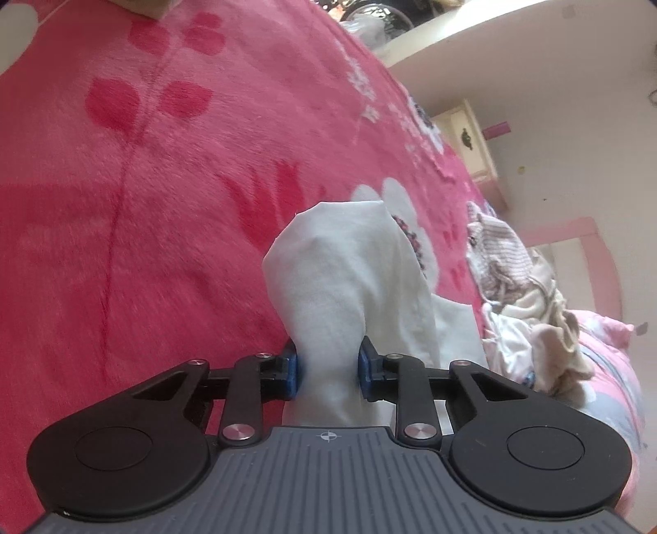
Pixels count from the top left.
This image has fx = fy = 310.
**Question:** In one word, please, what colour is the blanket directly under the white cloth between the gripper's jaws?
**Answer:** Pink

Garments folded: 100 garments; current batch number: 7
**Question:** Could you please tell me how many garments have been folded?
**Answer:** 100 garments have been folded.

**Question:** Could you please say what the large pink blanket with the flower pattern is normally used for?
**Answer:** It is normally used to keep someone warm in bed.

**Question:** Check which of the spot at (143, 205) and the white garment at (328, 288) is farther from the camera.
**Answer:** The spot at (143, 205).

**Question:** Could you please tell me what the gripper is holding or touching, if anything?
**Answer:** The gripper is holding a piece of white cloth.

